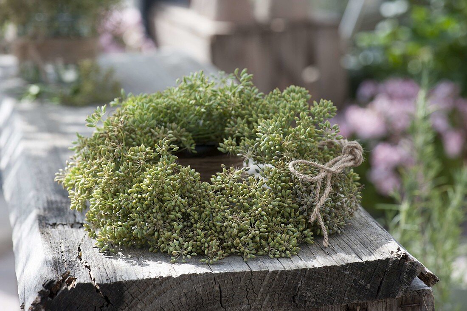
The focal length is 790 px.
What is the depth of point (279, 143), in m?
0.635
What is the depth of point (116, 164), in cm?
65.7
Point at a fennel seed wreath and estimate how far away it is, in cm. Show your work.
Pixel: (233, 196)
Opposite edges: (56, 177), (357, 163)
Size in pixels = √((357 − 56)² + (177 − 163)²) = 301 px
Actual size ≈ 24.3 cm
Distance = focal length × actual size / size in pixels = 790 × 24.3 / 301 = 63.8 cm
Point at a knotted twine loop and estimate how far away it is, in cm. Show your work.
Pixel: (327, 173)
Opposite edges: (309, 221), (346, 140)
Size in pixels = √((346 − 309)² + (221 − 140)²) = 89 px
Actual size ≈ 7.1 cm
Distance = focal length × actual size / size in pixels = 790 × 7.1 / 89 = 63.0 cm
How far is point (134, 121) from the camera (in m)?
0.675
